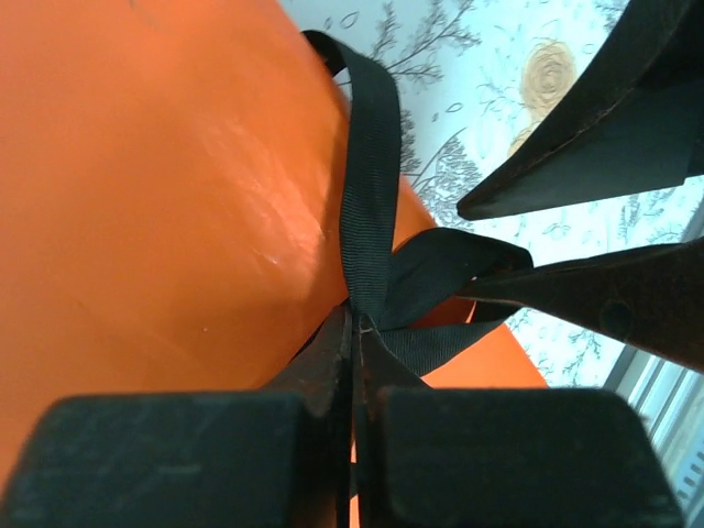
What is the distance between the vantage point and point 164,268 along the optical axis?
0.12 m

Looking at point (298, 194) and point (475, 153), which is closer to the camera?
point (298, 194)

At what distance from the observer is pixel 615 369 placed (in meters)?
0.27

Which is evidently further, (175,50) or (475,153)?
(475,153)

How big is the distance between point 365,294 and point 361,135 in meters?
0.05

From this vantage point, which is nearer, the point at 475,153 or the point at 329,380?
the point at 329,380

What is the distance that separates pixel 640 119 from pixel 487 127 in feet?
0.38

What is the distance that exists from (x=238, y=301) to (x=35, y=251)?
0.05 metres

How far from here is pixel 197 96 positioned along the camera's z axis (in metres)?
0.12

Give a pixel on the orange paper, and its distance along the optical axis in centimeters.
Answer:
(165, 198), 11.5 centimeters

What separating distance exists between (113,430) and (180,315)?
3.70 inches

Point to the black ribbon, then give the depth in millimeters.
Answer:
(369, 198), 141 millimeters

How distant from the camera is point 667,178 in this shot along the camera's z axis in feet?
0.41

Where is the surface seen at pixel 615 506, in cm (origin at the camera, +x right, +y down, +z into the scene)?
(1.8, 1.6, 2.8)

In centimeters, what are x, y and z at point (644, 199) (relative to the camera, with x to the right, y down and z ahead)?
(17.8, -3.9, 25.6)

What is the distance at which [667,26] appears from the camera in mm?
76

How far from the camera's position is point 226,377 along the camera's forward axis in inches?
5.16

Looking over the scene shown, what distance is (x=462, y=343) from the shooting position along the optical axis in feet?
0.53

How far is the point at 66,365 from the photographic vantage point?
0.373 feet
